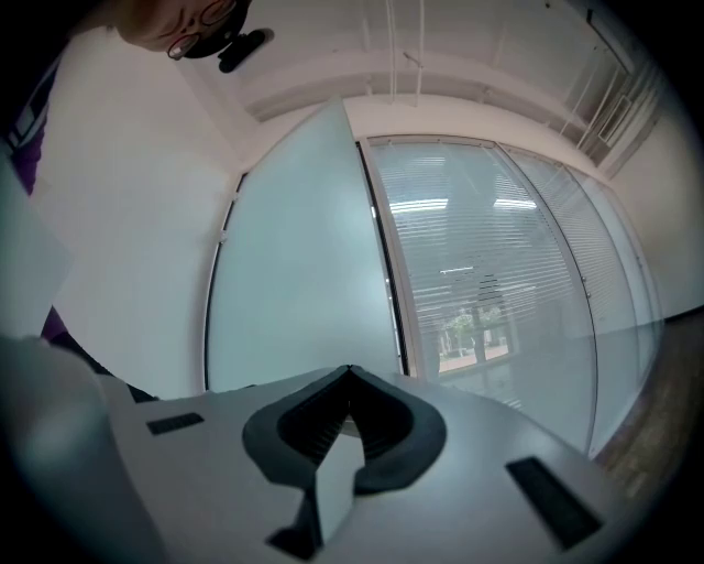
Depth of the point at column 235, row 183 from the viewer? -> 0.944 m
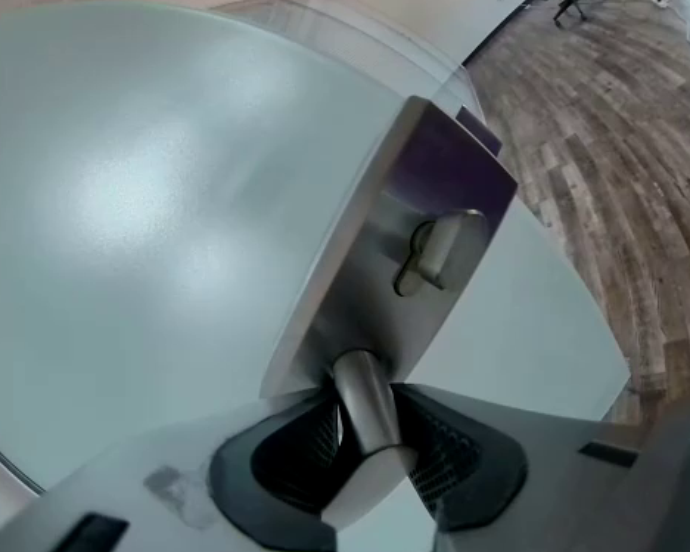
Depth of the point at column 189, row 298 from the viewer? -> 0.455 m
